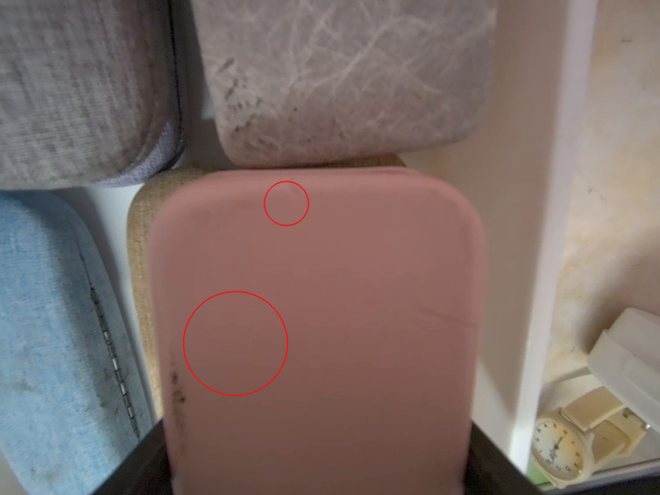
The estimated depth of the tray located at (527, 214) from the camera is 9.4 cm.
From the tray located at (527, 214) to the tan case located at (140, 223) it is 13.0 cm.
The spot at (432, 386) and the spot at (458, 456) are 1.7 cm apart.
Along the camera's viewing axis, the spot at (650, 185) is 17.7 cm out.
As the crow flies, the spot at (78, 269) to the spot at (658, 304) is 31.7 cm.
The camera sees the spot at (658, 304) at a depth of 19.7 cm.
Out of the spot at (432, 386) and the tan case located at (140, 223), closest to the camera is the spot at (432, 386).
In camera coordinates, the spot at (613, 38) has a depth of 15.5 cm.
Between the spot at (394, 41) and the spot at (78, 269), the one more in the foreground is the spot at (394, 41).
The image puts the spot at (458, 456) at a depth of 6.7 cm.
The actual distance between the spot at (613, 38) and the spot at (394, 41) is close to 15.9 cm.
